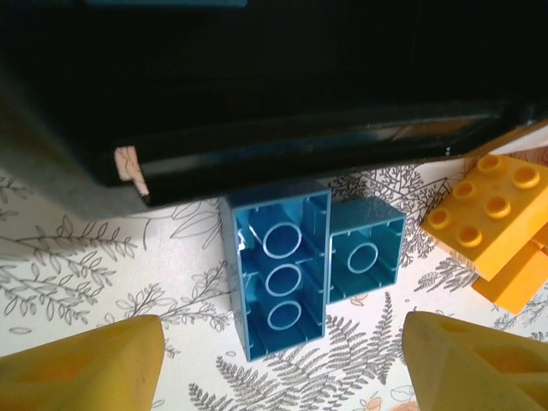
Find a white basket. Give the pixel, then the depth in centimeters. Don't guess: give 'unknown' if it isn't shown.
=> unknown
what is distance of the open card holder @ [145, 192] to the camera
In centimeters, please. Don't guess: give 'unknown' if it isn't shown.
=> unknown
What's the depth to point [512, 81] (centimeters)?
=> 8.3cm
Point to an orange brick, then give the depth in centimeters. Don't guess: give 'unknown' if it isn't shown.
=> [492, 210], 13.4cm
